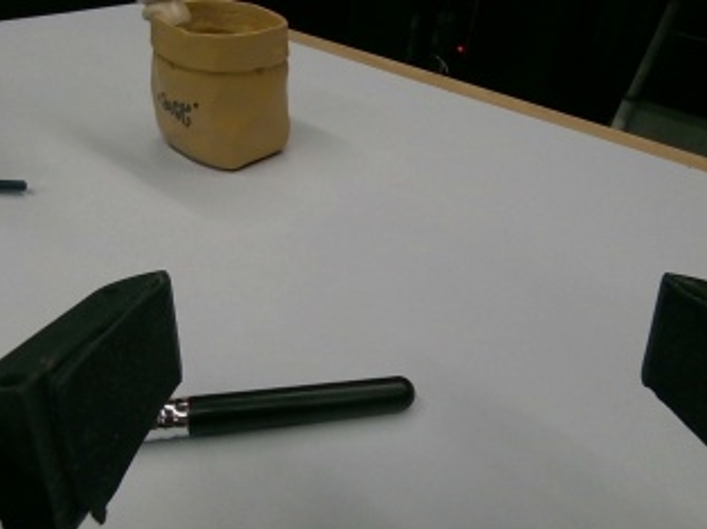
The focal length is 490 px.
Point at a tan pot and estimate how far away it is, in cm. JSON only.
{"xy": [219, 59], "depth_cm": 25.0}
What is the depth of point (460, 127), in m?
0.37
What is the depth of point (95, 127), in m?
0.32
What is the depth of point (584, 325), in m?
0.21
